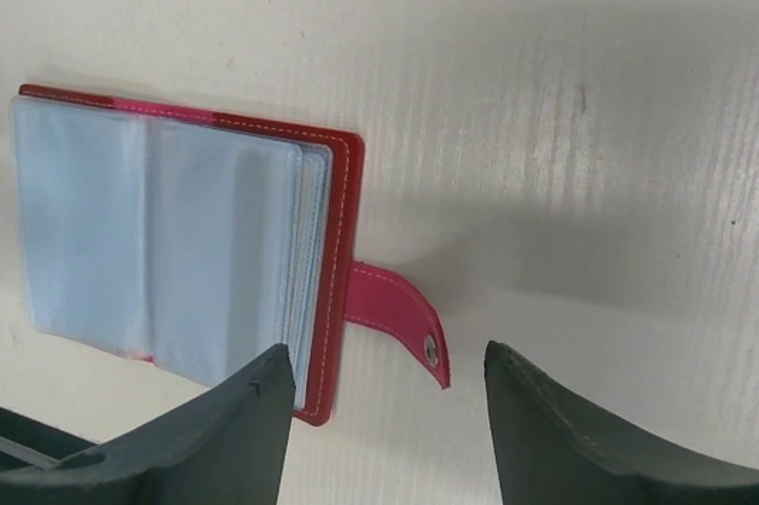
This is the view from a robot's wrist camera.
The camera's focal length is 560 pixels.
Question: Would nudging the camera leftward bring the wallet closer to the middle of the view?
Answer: Yes

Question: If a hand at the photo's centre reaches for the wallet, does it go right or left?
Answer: Left

